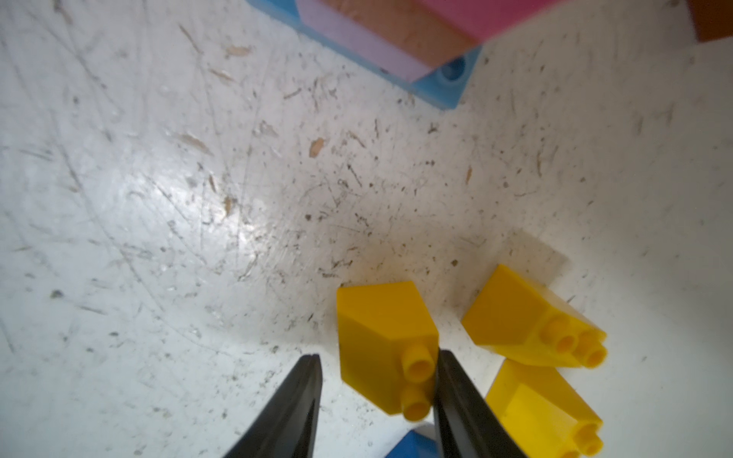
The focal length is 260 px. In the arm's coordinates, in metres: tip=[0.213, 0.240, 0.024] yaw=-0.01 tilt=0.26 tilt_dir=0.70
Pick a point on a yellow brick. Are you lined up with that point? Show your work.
Yellow brick: at (380, 337)
Spot straight below the gripper: (372, 370)
Error right in the image ≈ 0.000 m
Error up in the image ≈ 0.024 m
Image right, in the arm's axes = (cos(yaw), sin(yaw)) = (cos(-0.01), sin(-0.01)) = (1.000, -0.010)
Image up, in the arm's axes = (-sin(yaw), cos(yaw)) = (0.010, 1.000)
Move = error right × image right + error up × image up = 0.000 × (1.000, -0.010) + 0.024 × (0.010, 1.000) = (0.000, 0.024) m
Goal = tip + move = (0.213, 0.240) + (0.000, 0.024) = (0.213, 0.264) m
Length of the move = √(0.000² + 0.024²) = 0.024 m
Lined up (within 0.02 m)? 0.024 ≥ 0.02, so no
